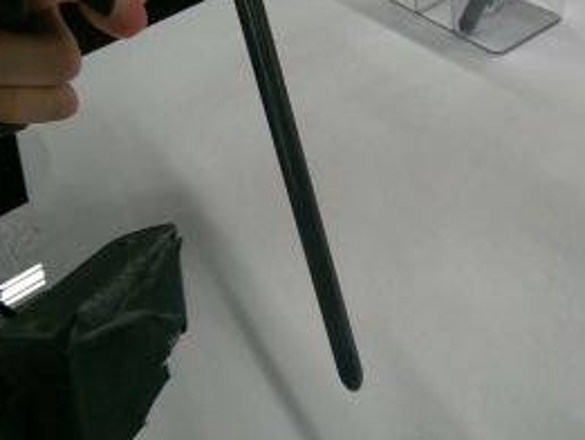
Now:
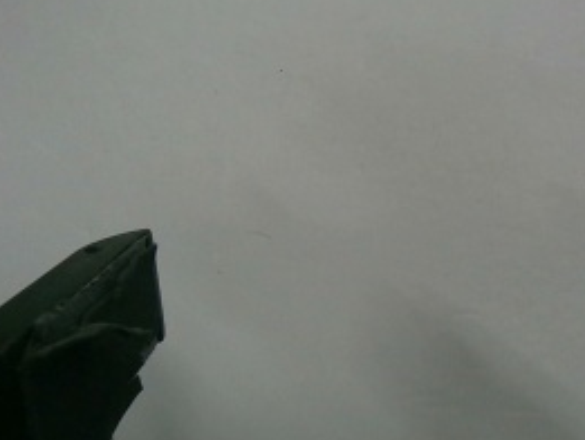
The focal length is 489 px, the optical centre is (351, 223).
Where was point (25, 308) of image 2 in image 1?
on the gripper
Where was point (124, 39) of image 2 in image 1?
out of view
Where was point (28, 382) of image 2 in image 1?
on the gripper
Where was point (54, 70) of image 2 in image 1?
out of view
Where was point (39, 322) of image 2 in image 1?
on the gripper
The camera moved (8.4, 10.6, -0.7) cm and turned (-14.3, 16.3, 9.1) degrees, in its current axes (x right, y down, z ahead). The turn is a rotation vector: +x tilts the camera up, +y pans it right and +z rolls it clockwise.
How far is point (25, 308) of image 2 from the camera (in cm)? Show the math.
Match in image 1: it moves with the camera, so can't triangulate
Estimated depth ≈ 6.3 cm
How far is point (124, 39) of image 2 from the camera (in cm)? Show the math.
Match in image 1: out of view, so can't triangulate
Estimated depth ≈ 19.5 cm
